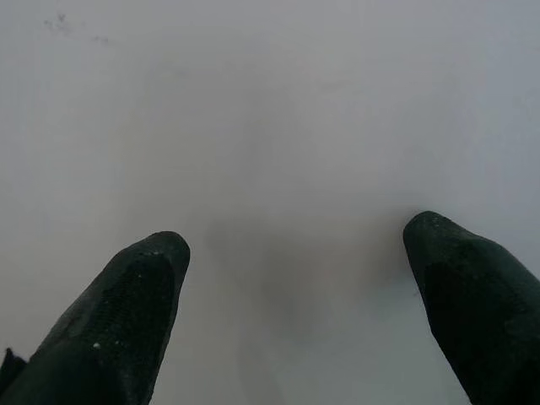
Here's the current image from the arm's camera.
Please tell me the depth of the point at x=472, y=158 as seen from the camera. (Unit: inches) 4.1
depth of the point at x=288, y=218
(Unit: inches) 4.6
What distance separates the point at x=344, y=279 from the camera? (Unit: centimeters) 11.8
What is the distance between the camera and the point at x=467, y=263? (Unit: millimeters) 73
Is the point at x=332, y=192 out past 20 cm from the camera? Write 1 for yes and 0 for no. 0
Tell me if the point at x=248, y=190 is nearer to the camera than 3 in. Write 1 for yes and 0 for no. 0
